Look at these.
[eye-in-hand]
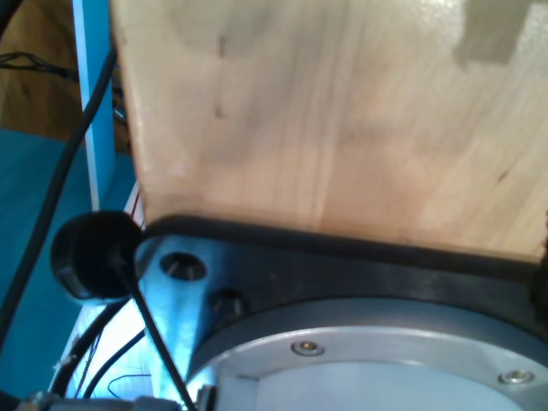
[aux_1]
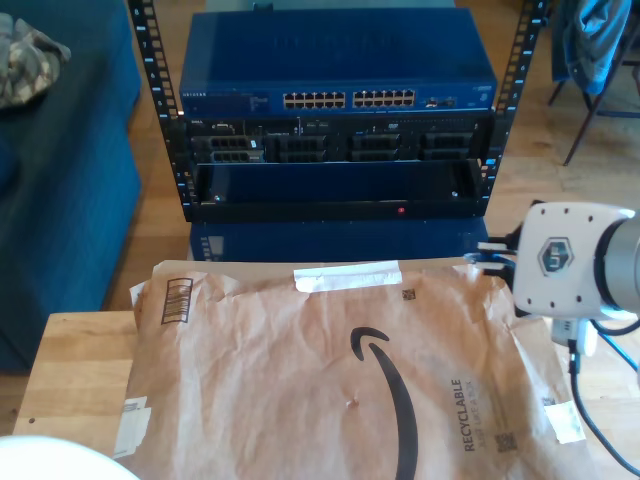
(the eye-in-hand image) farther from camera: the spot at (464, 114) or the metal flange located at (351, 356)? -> metal flange located at (351, 356)
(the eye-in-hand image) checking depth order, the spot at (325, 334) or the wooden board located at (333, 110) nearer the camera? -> wooden board located at (333, 110)
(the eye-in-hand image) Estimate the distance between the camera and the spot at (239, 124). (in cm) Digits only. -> 10.7
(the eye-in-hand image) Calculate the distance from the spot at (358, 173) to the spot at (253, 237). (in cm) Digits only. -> 2.9
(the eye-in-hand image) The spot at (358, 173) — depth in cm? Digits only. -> 11.3
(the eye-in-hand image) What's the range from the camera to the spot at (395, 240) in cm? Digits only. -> 12.7
